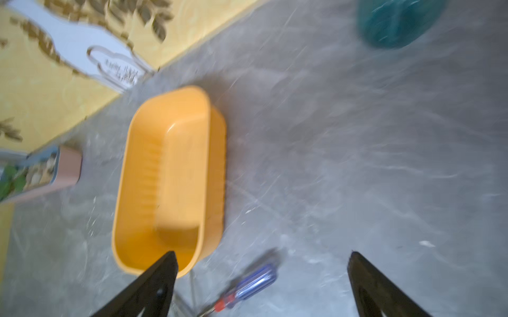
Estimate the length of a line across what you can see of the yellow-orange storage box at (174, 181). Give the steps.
Physical span ~ 17.4 cm
Opposite edges: (120, 177), (225, 185)
Span in the image = sqrt((225 - 120)**2 + (185 - 177)**2) = 105 px
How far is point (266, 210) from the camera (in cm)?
25.7
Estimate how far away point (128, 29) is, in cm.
36.3
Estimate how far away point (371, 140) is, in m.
0.23
